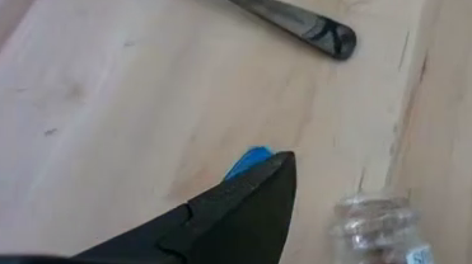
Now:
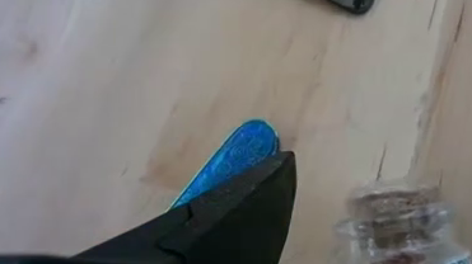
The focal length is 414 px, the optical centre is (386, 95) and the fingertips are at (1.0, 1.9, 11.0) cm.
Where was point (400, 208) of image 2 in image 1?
[376, 212]
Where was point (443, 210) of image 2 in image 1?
[409, 213]
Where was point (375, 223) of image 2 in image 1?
[357, 224]
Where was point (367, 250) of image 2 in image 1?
[351, 245]
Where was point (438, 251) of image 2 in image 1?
[404, 244]
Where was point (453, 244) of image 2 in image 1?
[416, 238]
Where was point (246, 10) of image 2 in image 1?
[249, 58]
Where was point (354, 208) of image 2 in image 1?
[340, 213]
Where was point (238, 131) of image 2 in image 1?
[245, 156]
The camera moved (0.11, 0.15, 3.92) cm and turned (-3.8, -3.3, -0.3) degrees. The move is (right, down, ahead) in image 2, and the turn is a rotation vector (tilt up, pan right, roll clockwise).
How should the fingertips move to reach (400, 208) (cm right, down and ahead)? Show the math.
In image 1: (376, 212)
Lens distortion: small
Corrected for the turn = (376, 212) rotated by (3.8, 3.3, 0.3) degrees = (399, 183)
Parallax in y = 183 - 208 = -25 px
Pixels from centre = 183 - 95 = 88 px
Depth = (focal length · move down - pixels from centre · move ahead) / parallax = (414 · 0.15 - 88 · 3.92) / (-25) = (62.1 - 344.96) / (-25) = -282.86 / (-25) = 11.3 cm
Right of the camera = (x - centre x) · depth / focal length = (400 - 386) · 11.3 / 414 = 0.4 cm
Down from the camera = (y - centre y) · depth / focal length = (208 - 95) · 11.3 / 414 = 3.1 cm
Offset = (right, down, depth) - fingertips = (0.4, 3.1, 11.3) - (1.0, 1.9, 11.0) = (-0.6, 1.2, 0.3) cm
Is that point where the fingertips would close? maybe
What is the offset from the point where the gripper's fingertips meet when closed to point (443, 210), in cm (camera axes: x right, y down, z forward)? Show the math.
In image 1: (409, 213)
Lens distortion: small
Corrected for the turn = (409, 213) rotated by (3.8, 3.3, 0.3) degrees = (432, 184)
Parallax in y = 184 - 210 = -26 px
Pixels from centre = 184 - 95 = 89 px
Depth = (focal length · move down - pixels from centre · move ahead) / parallax = (414 · 0.15 - 89 · 3.92) / (-26) = (62.1 - 348.88) / (-26) = -286.78 / (-26) = 11.0 cm
Right of the camera = (x - centre x) · depth / focal length = (443 - 386) · 11.0 / 414 = 1.5 cm
Down from the camera = (y - centre y) · depth / focal length = (210 - 95) · 11.0 / 414 = 3.1 cm
Offset = (right, down, depth) - fingertips = (1.5, 3.1, 11.0) - (1.0, 1.9, 11.0) = (0.5, 1.2, 0.0) cm
Is that point where the fingertips would close? maybe
